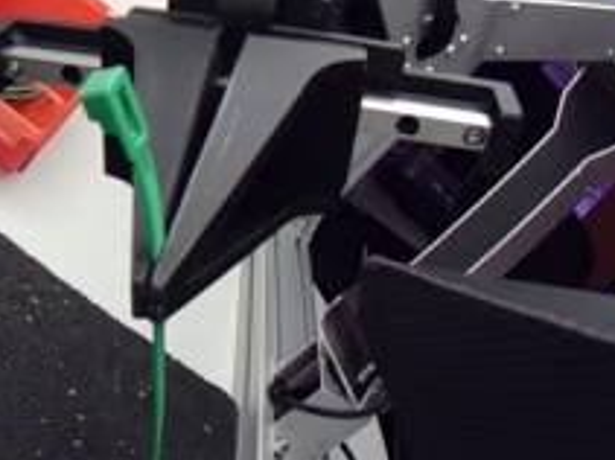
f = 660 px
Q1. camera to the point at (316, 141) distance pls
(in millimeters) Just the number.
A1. 177

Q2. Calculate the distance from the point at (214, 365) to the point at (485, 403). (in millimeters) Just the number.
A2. 524

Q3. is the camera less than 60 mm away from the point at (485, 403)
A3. no

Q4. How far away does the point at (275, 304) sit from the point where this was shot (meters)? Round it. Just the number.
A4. 0.67

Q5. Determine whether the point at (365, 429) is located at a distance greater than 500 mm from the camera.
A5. yes

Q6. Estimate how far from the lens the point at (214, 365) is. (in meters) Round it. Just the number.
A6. 0.58

